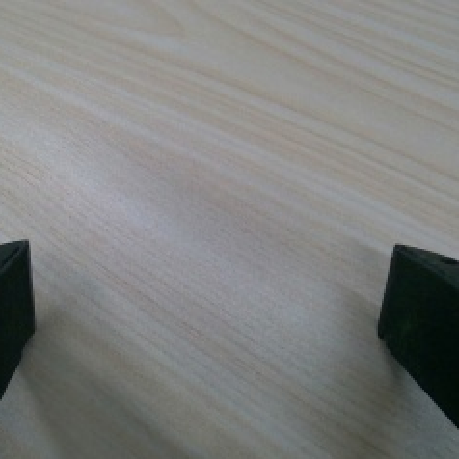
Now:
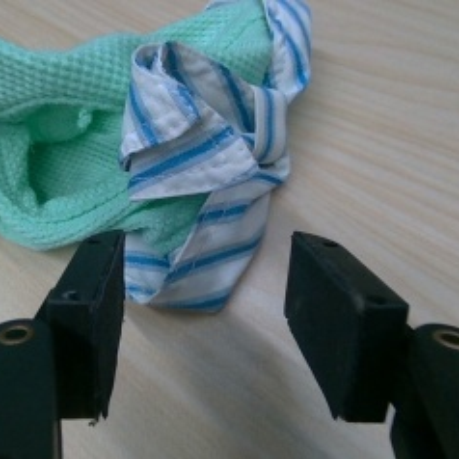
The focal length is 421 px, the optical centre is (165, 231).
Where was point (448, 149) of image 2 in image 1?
out of view
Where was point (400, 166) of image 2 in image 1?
out of view
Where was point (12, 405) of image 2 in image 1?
on the gripper
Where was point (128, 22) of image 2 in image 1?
out of view
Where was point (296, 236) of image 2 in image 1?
on the gripper
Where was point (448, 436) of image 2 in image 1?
on the gripper
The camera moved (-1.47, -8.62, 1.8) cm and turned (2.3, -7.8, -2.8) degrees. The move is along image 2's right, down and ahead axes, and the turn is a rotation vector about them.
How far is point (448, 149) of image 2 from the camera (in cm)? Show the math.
Match in image 1: out of view, so can't triangulate
Depth ≈ 16.0 cm
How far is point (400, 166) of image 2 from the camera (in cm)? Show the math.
Match in image 1: out of view, so can't triangulate
Depth ≈ 15.8 cm
